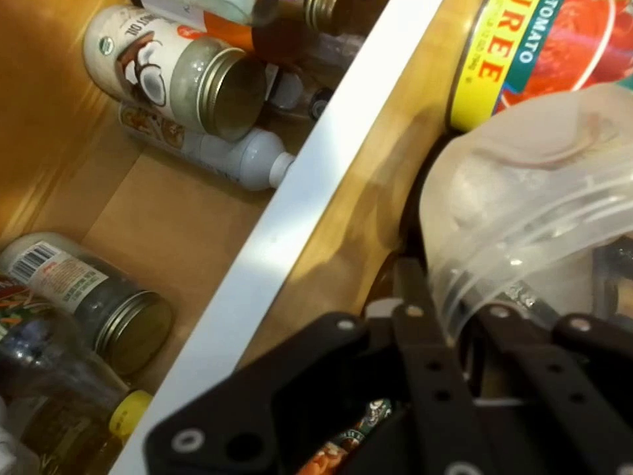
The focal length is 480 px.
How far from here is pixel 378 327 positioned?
0.419 ft

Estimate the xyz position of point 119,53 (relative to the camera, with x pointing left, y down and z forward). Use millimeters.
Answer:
(151, -141, 379)

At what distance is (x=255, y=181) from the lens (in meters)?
0.43

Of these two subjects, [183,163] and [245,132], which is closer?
[245,132]

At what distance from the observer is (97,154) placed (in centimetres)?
46.0

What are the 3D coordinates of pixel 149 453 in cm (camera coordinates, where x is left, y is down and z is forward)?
(2.7, 3.5, 8.0)

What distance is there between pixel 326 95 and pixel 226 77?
9.2 centimetres

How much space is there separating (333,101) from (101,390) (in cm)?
25.0

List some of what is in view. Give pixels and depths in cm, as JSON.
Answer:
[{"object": "tomato can", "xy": [591, 46], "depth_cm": 22.6}, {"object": "bowl", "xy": [499, 178], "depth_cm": 15.1}]

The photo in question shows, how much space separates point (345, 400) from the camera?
0.12 metres

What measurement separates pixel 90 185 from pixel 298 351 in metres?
0.42

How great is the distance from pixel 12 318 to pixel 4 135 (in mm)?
148

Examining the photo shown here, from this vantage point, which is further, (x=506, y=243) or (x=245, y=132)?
(x=245, y=132)

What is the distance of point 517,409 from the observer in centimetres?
9.2

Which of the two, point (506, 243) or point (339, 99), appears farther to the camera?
point (339, 99)

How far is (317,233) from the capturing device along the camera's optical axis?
162 mm

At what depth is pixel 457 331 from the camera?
0.458ft

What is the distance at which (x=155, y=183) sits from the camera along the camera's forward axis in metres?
0.50
